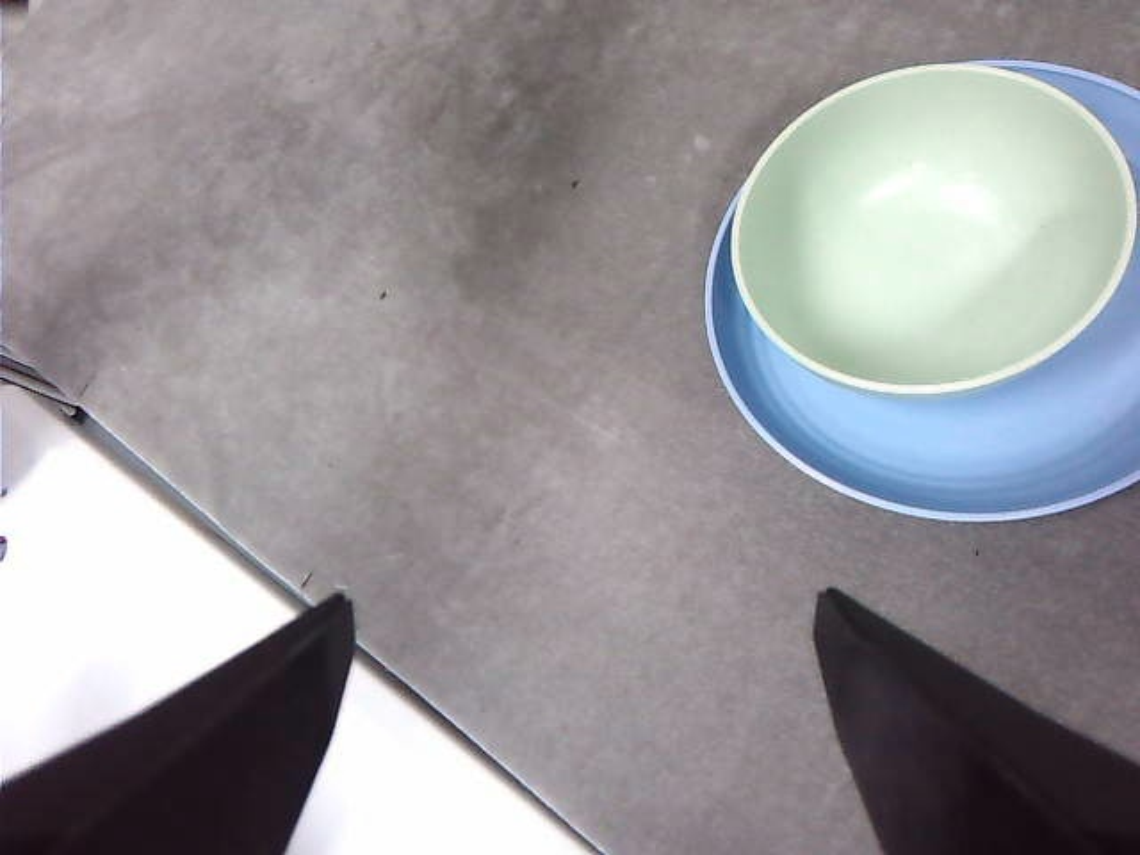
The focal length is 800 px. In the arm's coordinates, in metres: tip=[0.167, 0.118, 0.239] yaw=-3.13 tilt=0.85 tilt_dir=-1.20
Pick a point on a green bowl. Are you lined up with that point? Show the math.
Green bowl: pixel (936, 223)
Spot straight below the gripper: (793, 716)
Error right in the image ≈ 0.082 m
Error up in the image ≈ 0.204 m
Image right, in the arm's axes = (cos(yaw), sin(yaw)) = (cos(-3.13), sin(-3.13)) = (-1.000, -0.012)
Image up, in the arm's axes = (-sin(yaw), cos(yaw)) = (0.012, -1.000)
Move = error right × image right + error up × image up = 0.082 × (-1.000, -0.012) + 0.204 × (0.012, -1.000) = (-0.080, -0.205) m
Goal = tip + move = (0.167, 0.118) + (-0.080, -0.205) = (0.087, -0.087) m
Length of the move = √((-0.080)² + (-0.205)²) = 0.220 m
Lined up (within 0.02 m)? 0.220 ≥ 0.02, so no
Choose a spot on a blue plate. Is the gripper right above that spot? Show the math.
Blue plate: pixel (1039, 444)
Spot straight below the gripper: (793, 716)
Error right in the image ≈ 0.102 m
Error up in the image ≈ 0.097 m
Image right, in the arm's axes = (cos(yaw), sin(yaw)) = (cos(-3.13), sin(-3.13)) = (-1.000, -0.012)
Image up, in the arm's axes = (-sin(yaw), cos(yaw)) = (0.012, -1.000)
Move = error right × image right + error up × image up = 0.102 × (-1.000, -0.012) + 0.097 × (0.012, -1.000) = (-0.101, -0.098) m
Goal = tip + move = (0.167, 0.118) + (-0.101, -0.098) = (0.066, 0.020) m
Length of the move = √((-0.101)² + (-0.098)²) = 0.141 m
Lined up (within 0.02 m)? 0.141 ≥ 0.02, so no
